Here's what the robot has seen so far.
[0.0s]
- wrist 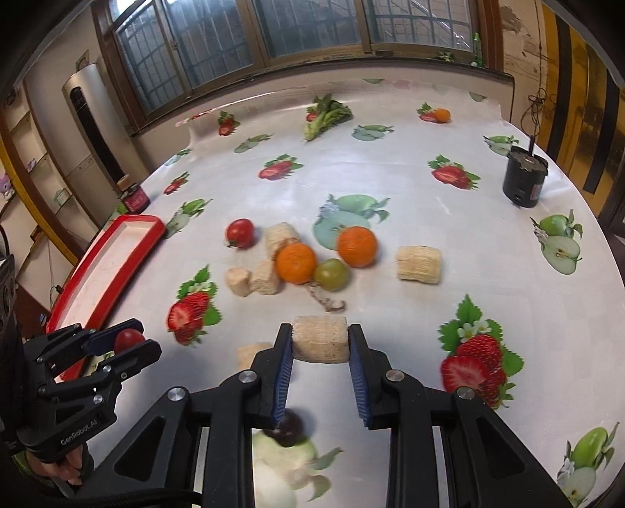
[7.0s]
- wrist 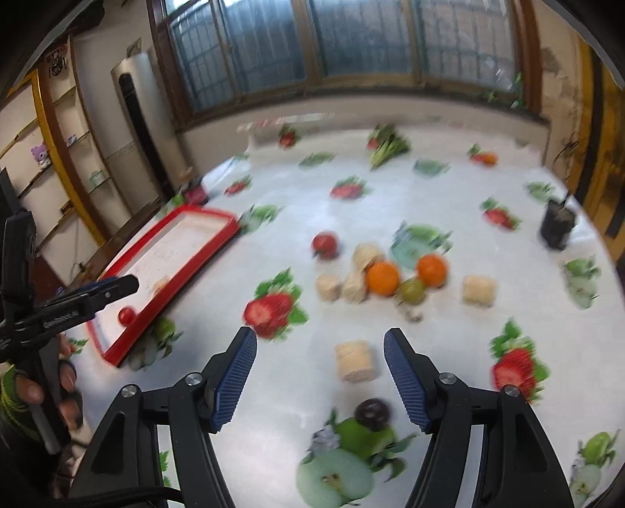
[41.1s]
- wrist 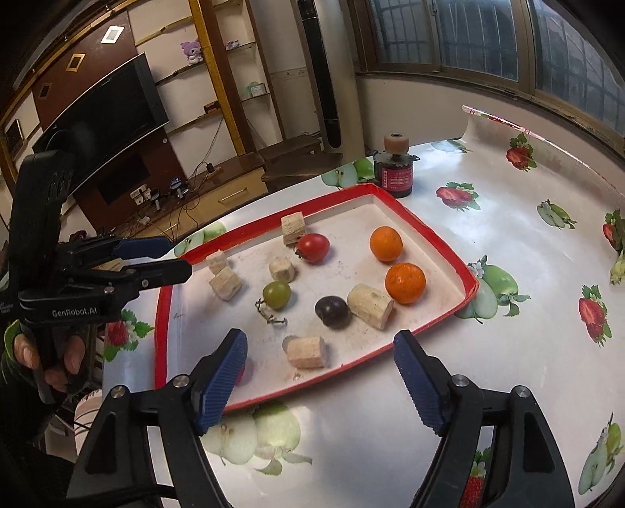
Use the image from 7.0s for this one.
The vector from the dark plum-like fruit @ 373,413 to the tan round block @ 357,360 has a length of 0.04 metres.
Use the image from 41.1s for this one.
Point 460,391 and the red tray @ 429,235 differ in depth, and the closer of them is point 460,391.
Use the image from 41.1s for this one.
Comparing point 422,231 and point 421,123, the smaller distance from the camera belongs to point 422,231.
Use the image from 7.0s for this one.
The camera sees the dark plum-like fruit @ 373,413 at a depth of 0.15 metres.
